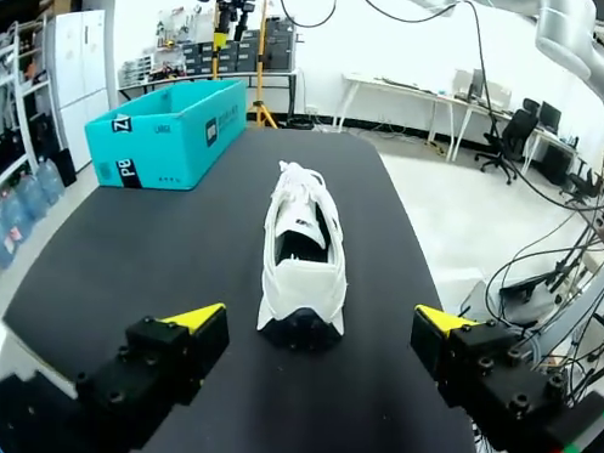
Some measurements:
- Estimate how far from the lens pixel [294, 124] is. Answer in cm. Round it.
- Approximately 240 cm.
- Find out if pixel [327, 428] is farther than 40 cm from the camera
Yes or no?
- No
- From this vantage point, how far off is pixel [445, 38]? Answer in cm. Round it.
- Pixel [445, 38] sits about 219 cm away.
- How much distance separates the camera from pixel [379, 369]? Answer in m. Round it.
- It's 0.23 m away.
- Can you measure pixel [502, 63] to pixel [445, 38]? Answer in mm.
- Straight line: 1016 mm.
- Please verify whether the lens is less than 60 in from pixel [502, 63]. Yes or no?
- No
